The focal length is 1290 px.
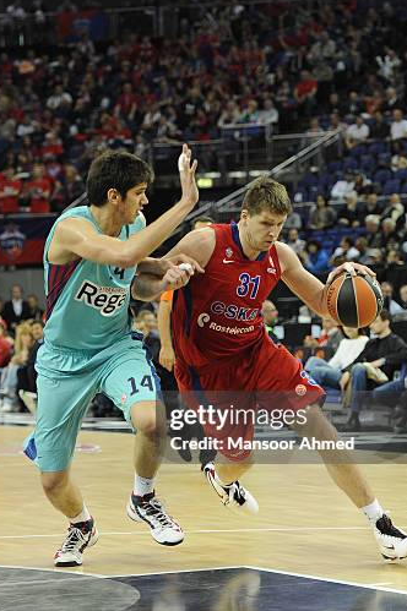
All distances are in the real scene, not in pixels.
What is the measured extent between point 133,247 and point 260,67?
20988 millimetres

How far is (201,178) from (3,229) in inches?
141

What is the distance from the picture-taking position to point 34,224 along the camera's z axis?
21223 millimetres

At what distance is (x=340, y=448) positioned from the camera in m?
6.03

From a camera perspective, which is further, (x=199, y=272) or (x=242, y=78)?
(x=242, y=78)

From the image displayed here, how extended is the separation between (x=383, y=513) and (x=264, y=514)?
183cm

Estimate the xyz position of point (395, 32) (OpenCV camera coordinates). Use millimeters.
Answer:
(3705, -5279, 24927)

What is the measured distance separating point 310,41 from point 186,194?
69.7 ft

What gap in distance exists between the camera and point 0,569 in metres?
5.85

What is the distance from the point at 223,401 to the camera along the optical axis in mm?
6684

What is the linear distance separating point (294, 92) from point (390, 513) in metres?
17.7

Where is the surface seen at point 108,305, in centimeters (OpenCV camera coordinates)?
(-42, 0, 575)

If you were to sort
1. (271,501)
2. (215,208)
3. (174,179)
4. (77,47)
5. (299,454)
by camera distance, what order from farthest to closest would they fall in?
(77,47) → (174,179) → (215,208) → (299,454) → (271,501)

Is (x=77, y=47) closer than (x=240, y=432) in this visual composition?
No

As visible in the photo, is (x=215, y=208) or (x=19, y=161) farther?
(x=19, y=161)

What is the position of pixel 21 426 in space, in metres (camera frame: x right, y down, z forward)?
(-2.14, 1.42, 15.20)

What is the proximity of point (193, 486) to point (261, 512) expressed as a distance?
158cm

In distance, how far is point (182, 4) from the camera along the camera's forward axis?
29411 mm

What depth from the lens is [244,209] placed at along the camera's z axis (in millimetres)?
6208

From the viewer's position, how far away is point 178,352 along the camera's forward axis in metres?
6.73

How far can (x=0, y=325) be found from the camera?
18.0m

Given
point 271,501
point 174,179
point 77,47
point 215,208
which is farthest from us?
point 77,47

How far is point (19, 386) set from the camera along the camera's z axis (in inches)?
663
